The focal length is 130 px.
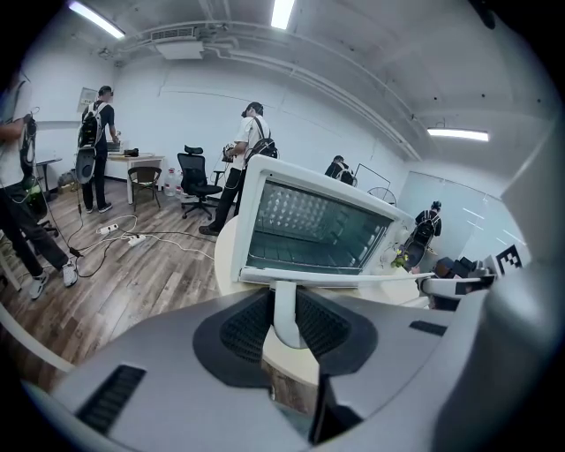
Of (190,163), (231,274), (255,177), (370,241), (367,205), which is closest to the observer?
(255,177)

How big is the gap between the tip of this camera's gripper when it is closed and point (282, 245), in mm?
330

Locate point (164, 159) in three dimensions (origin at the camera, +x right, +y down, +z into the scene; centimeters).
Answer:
(-235.4, -129.3, 202.8)

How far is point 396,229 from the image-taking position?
10.63 inches

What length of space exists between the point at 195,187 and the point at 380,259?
2.272 m

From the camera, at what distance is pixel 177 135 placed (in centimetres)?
192.0

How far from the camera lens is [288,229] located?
1.637ft

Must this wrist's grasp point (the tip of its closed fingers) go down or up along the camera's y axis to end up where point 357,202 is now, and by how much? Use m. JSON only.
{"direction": "up", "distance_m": 0.092}

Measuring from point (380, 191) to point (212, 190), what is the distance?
3442 mm

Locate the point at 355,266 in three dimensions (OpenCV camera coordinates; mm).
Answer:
(218, 127, 350)

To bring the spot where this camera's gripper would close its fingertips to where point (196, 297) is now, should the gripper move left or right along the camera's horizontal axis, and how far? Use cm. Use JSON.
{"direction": "left", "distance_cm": 65.4}

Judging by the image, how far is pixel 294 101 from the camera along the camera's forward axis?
2068 millimetres

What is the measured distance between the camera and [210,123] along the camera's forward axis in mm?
1985

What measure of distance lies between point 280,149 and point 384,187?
108.25 inches

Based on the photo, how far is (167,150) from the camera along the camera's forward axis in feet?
6.490

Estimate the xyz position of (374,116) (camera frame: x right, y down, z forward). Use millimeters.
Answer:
(1917, -2173, 1942)

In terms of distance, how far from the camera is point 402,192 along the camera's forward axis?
3.015 m

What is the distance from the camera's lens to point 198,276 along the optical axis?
1.006 m

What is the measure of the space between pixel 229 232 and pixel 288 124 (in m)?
2.673

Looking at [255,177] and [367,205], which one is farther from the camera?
[367,205]

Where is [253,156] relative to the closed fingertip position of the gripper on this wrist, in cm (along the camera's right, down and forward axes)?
(-4.5, -14.4, 5.9)

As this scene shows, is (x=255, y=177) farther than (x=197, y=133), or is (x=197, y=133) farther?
(x=197, y=133)

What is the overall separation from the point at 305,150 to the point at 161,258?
2.872 metres

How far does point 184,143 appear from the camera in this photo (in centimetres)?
201.7

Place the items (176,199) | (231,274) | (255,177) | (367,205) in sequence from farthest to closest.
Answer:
1. (176,199)
2. (231,274)
3. (367,205)
4. (255,177)

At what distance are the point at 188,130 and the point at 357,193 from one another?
3103mm

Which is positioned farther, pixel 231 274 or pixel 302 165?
pixel 302 165
